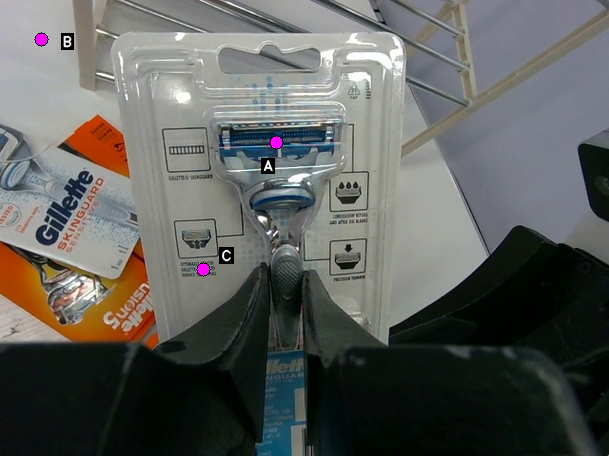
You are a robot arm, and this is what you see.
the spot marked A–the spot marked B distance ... 0.469 meters.
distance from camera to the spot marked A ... 0.134 meters.
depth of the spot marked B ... 0.437 meters.
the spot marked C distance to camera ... 0.147 meters.
